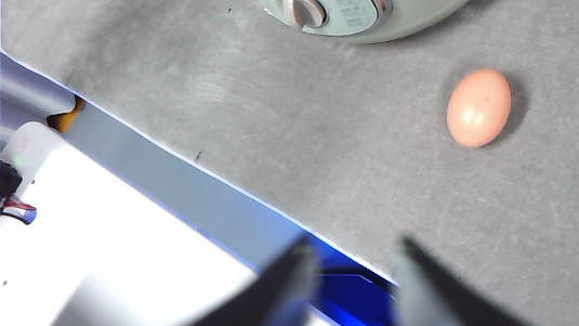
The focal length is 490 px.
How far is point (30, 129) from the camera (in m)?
0.542
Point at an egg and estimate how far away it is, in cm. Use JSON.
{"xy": [479, 104], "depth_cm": 34.2}
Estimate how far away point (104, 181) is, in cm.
48.0
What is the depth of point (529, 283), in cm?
32.6
